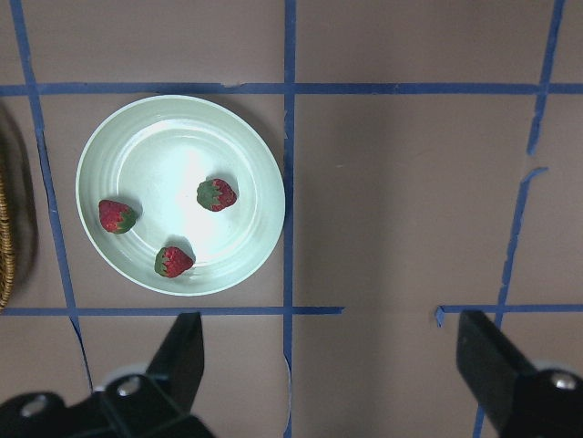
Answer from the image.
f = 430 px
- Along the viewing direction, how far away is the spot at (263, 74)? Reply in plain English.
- From the lens, the spot at (263, 74) is about 395 millimeters away.
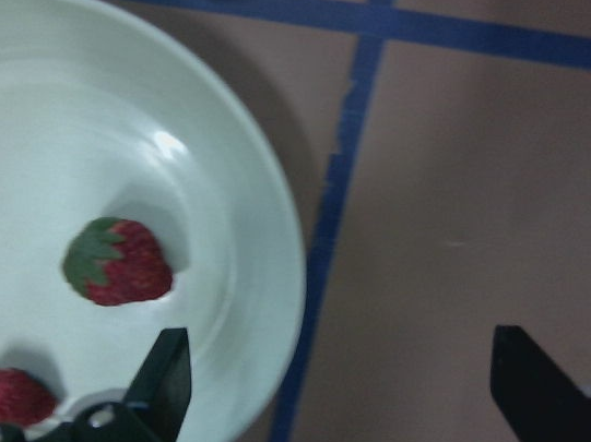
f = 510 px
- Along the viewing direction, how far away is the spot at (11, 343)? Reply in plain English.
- From the lens, the spot at (11, 343) is about 216 millimeters away.
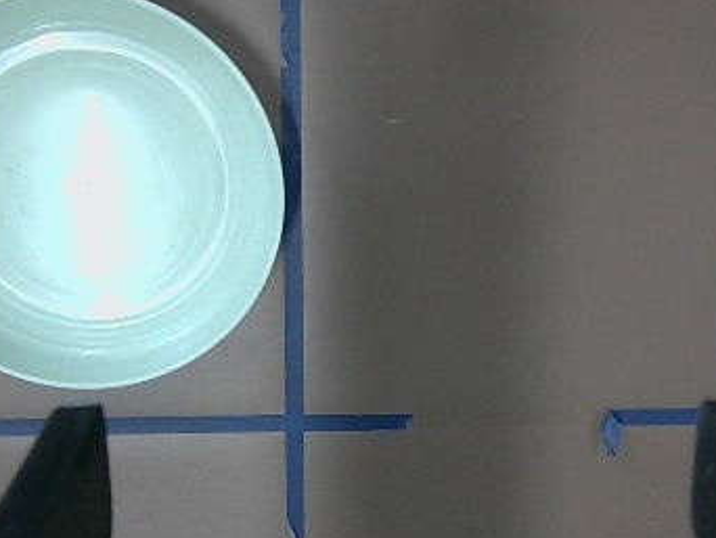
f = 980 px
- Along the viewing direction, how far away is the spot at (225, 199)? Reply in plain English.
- From the lens, the spot at (225, 199) is about 485 millimeters away.
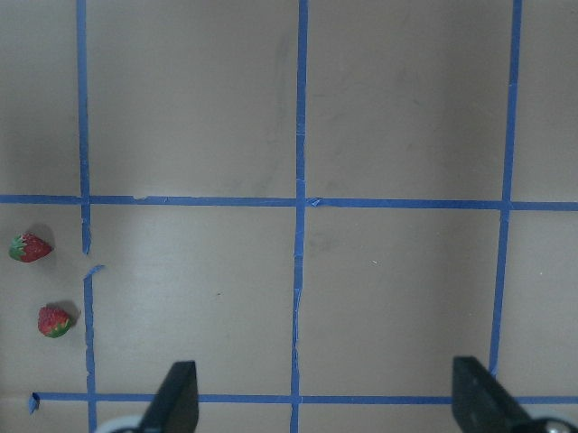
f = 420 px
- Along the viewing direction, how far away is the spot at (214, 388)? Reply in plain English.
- From the lens, the spot at (214, 388) is about 501 millimeters away.
